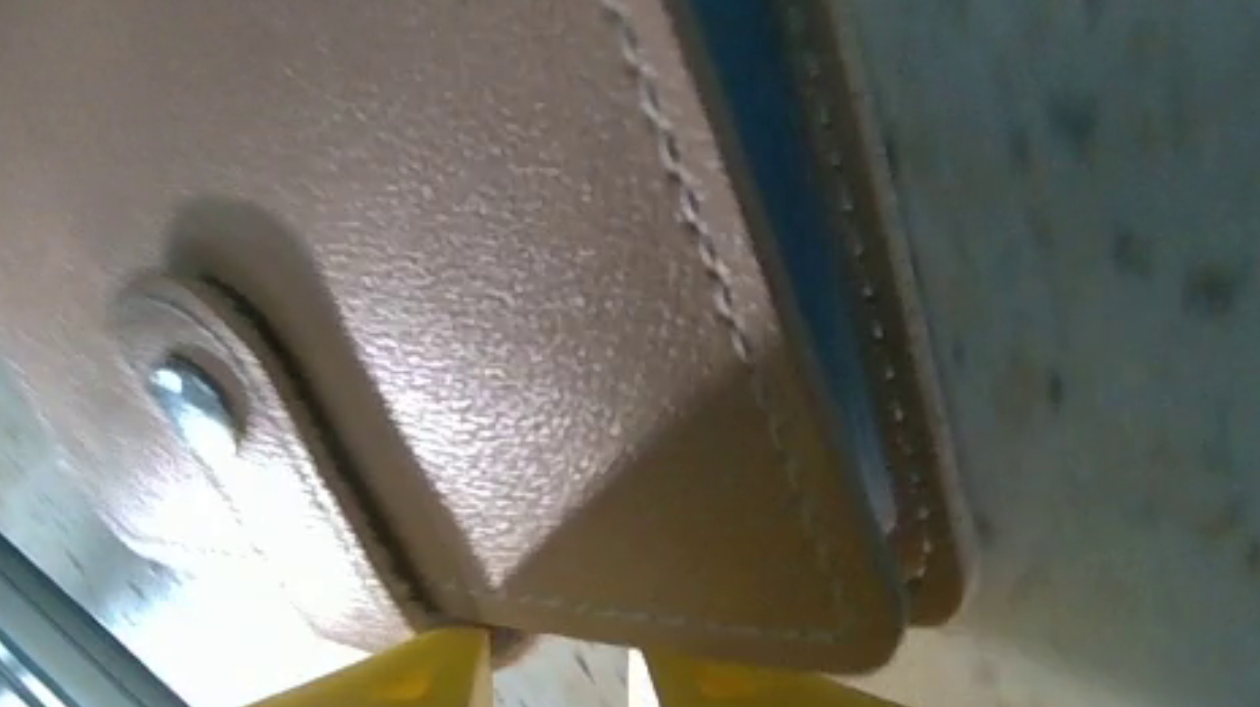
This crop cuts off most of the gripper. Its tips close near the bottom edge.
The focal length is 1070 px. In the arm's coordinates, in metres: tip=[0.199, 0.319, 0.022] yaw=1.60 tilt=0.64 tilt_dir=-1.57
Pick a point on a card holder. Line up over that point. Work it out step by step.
Card holder: at (407, 169)
Spot straight below the gripper: (639, 597)
Error right in the picture ≈ -0.008 m
Error up in the picture ≈ 0.047 m
Picture right, in the arm's axes = (cos(yaw), sin(yaw)) = (cos(1.60), sin(1.60)) = (-0.029, 1.000)
Picture up, in the arm's axes = (-sin(yaw), cos(yaw)) = (-1.000, -0.029)
Move = error right × picture right + error up × picture up = -0.008 × (-0.029, 1.000) + 0.047 × (-1.000, -0.029) = (-0.047, -0.009) m
Goal = tip + move = (0.199, 0.319) + (-0.047, -0.009) = (0.152, 0.310) m
Distance to move = √((-0.047)² + (-0.009)²) = 0.048 m
Lined up already (within 0.02 m)? 0.048 ≥ 0.02, so no
